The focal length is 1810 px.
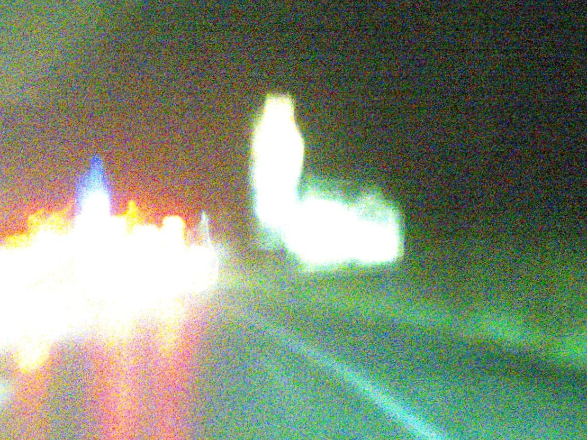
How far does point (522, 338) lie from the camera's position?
27.8 meters

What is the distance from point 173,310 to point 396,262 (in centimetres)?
476

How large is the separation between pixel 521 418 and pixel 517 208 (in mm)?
17657

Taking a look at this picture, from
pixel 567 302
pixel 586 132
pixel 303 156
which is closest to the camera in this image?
pixel 567 302

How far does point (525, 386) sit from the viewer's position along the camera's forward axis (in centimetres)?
1860

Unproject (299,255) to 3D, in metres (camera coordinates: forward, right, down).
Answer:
(39.12, 0.13, 0.75)

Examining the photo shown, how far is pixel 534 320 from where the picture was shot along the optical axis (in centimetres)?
2819

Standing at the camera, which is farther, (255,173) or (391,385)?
(255,173)

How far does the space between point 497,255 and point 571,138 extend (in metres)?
6.24

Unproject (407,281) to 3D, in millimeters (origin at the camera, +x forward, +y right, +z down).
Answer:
(38469, 2410, 1281)

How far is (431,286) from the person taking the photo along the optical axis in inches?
1485

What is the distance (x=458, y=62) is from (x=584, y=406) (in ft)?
149

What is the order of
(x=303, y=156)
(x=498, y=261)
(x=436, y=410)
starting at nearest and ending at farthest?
(x=436, y=410) < (x=498, y=261) < (x=303, y=156)

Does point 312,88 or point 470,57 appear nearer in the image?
point 312,88

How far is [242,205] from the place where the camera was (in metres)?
41.5

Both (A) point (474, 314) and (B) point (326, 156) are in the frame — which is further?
(B) point (326, 156)

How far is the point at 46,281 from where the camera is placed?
31.6 meters

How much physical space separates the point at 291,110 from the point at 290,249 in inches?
156

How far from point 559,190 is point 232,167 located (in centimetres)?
1081

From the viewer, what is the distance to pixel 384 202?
3814 cm

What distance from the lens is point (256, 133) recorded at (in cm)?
4151

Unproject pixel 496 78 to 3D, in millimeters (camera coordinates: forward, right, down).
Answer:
(50594, 5642, -3906)

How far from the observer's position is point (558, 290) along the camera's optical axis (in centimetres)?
2815
